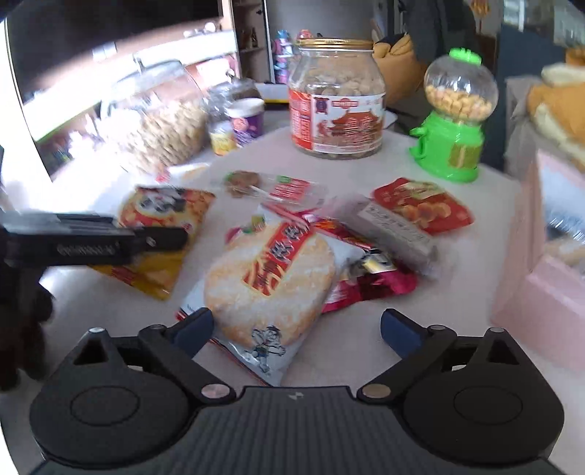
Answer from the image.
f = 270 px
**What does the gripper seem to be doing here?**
Picking up snack packets

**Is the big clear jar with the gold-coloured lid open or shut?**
Shut

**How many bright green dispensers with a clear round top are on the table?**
There is one green dispenser.

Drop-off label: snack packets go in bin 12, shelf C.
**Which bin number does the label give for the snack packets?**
The label says they go in bin 12.

**What's the distance from my viewpoint to the rice cracker packet at pixel <271, 281> (centimeters)?**
12.7 centimeters

